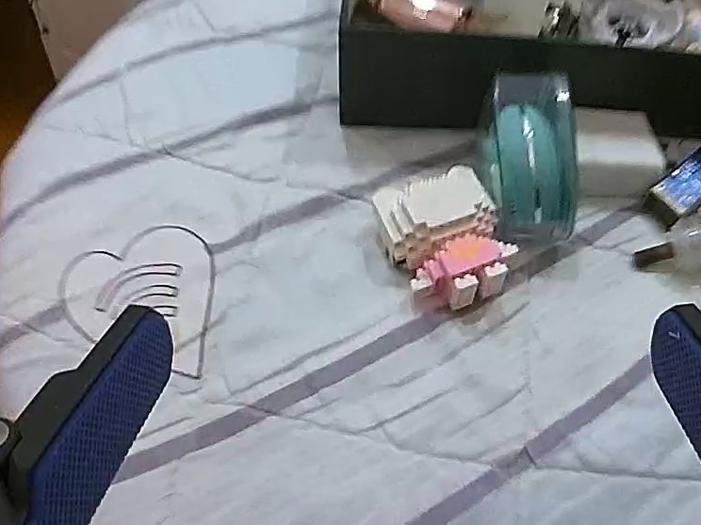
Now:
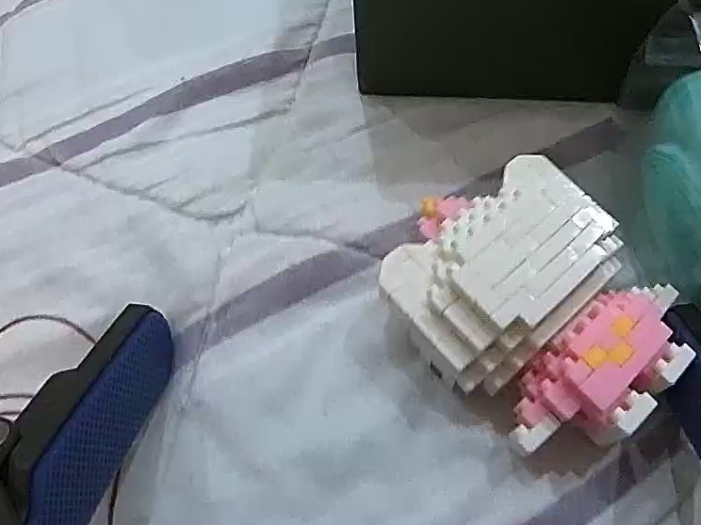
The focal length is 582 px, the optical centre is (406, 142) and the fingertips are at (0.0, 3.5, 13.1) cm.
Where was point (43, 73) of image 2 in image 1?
[154, 107]
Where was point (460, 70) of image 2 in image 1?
[394, 112]
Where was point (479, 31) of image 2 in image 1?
[402, 91]
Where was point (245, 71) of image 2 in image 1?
[277, 110]
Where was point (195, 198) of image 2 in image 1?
[253, 171]
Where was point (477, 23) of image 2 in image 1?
[401, 87]
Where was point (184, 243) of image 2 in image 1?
[248, 191]
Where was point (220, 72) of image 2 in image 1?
[264, 110]
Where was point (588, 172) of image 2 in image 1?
[466, 163]
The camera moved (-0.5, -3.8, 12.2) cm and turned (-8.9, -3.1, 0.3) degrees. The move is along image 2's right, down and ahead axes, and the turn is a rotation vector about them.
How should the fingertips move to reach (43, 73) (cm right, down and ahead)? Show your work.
Same point in image 1: (154, 107)
Lens distortion: too large to triangulate
Depth by eye ≈ 14.4 cm
Right of the camera ≈ -10.5 cm
Down from the camera ≈ -2.0 cm
Offset = (right, down, depth) − fingertips = (-10.5, -2.0, 14.4) − (0.0, 3.5, 13.1) = (-10.5, -5.5, 1.3) cm
Between the fingers? no
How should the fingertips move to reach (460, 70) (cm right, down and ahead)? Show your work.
Same point in image 1: (394, 112)
Lens distortion: small
With the camera's turn undone = (394, 112) rotated by (8.9, 3.1, -0.3) degrees = (425, 20)
Disparity in y = 20 − 70 = -50 px
Pixels from centre = 20 − 142 = -122 px
Depth = (focal length × move down − pixels from centre × move ahead) / disparity = (582 × (-3.8) − (-122) × 12.2) / (-50) = (-2211.6 − (-1488.4)) / (-50) = -723.2 / (-50) = 14.5 cm
Right of the camera = (x − centre x) × depth / focal length = (460 − 406) × 14.5 / 582 = 1.3 cm
Down from the camera = (y − centre y) × depth / focal length = (70 − 142) × 14.5 / 582 = -1.8 cm
Offset = (right, down, depth) − fingertips = (1.3, -1.8, 14.5) − (0.0, 3.5, 13.1) = (1.3, -5.3, 1.4) cm
Between the fingers? no
